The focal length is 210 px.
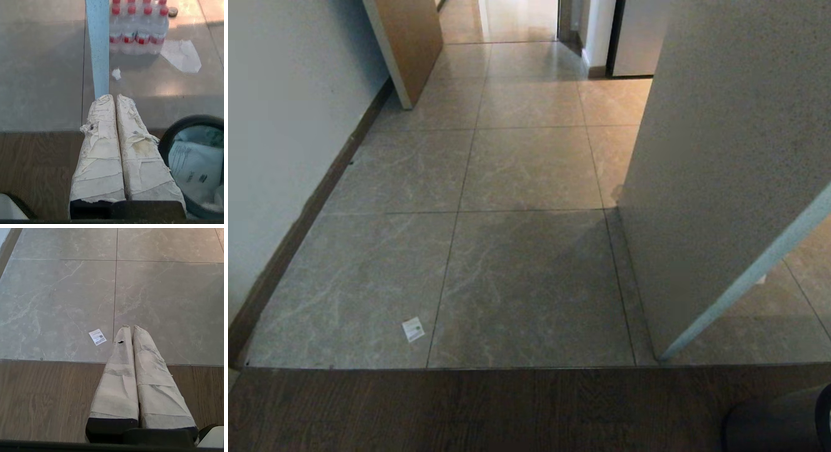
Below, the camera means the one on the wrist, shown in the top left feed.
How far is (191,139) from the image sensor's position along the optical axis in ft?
1.67

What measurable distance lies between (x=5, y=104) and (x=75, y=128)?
1.043 ft

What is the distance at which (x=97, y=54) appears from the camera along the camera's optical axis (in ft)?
1.51

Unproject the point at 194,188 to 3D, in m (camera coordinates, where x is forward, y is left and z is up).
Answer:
(0.551, -0.212, -0.197)

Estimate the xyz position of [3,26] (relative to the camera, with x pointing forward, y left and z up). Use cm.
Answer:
(105.6, 57.3, 45.1)

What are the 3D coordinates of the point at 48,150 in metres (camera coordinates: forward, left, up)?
(0.749, 0.236, -0.142)

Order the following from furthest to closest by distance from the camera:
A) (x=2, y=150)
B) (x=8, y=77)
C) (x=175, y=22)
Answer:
1. (x=175, y=22)
2. (x=8, y=77)
3. (x=2, y=150)

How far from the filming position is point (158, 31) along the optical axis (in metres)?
0.90

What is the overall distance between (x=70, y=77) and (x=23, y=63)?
0.808ft

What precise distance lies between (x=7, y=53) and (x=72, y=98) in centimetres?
42.2

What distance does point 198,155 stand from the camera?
536 mm

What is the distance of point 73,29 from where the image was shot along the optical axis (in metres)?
1.05

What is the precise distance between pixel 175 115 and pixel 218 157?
0.31m

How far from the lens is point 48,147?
29.67 inches

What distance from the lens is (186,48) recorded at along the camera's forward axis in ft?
3.36

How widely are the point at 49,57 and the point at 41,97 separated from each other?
21.9 centimetres

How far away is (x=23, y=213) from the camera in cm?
43.7

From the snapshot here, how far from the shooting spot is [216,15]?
1.15 m

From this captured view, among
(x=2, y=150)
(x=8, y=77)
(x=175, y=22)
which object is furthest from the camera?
(x=175, y=22)

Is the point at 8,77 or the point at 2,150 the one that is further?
the point at 8,77

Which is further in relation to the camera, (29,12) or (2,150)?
(29,12)

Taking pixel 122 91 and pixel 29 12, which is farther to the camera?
pixel 29 12
